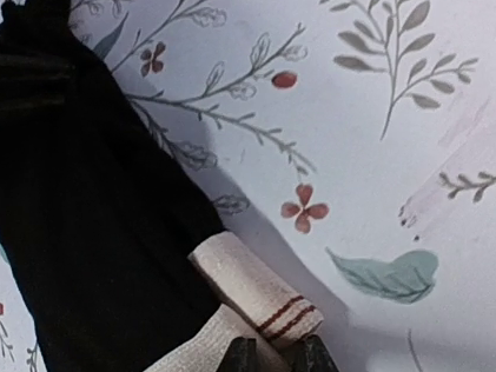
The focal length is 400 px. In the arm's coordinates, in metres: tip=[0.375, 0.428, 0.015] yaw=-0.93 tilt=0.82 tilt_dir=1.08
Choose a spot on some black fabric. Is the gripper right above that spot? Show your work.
Black fabric: pixel (98, 217)
Where the gripper would land: (277, 351)
Gap right in the image ≈ -0.061 m
Gap up in the image ≈ 0.038 m
Image right, in the arm's axes = (cos(yaw), sin(yaw)) = (cos(-0.93), sin(-0.93)) = (0.598, -0.802)
Image up, in the arm's axes = (-sin(yaw), cos(yaw)) = (0.802, 0.598)
Move = gap right × image right + gap up × image up = -0.061 × (0.598, -0.802) + 0.038 × (0.802, 0.598) = (-0.006, 0.072) m
Target = tip + move = (0.375, 0.428) + (-0.006, 0.072) = (0.369, 0.500) m
Distance to move = √((-0.006)² + 0.072²) = 0.072 m
Lined up (within 0.02 m)? 0.072 ≥ 0.02, so no
